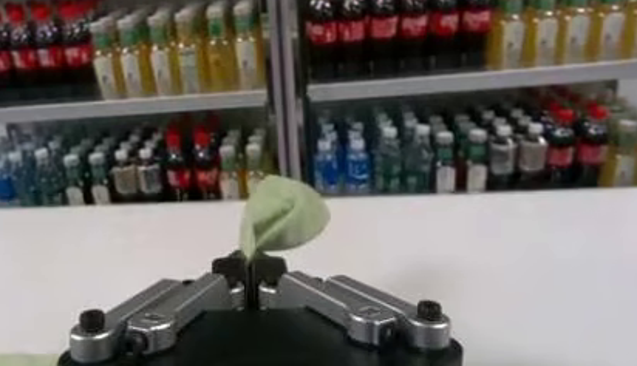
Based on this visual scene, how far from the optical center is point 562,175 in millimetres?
1325

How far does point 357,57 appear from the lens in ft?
4.13

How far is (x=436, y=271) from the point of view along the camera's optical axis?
37.7 centimetres

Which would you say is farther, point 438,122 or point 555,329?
point 438,122

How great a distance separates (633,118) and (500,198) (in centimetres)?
103.8

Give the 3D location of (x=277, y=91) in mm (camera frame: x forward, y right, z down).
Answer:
(1165, -98, -210)

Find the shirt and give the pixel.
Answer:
(282, 215)

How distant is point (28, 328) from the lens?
1.039 ft

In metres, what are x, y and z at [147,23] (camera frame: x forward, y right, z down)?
(1.254, -0.439, -0.407)

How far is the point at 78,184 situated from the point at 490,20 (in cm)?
114.4

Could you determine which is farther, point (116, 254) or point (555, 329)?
point (116, 254)

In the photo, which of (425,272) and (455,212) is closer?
(425,272)

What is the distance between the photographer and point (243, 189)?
4.469ft

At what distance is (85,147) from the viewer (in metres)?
1.39

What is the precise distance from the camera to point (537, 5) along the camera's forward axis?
1204 mm

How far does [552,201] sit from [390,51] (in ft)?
2.81

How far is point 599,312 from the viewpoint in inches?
13.09

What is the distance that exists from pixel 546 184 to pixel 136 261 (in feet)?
3.89
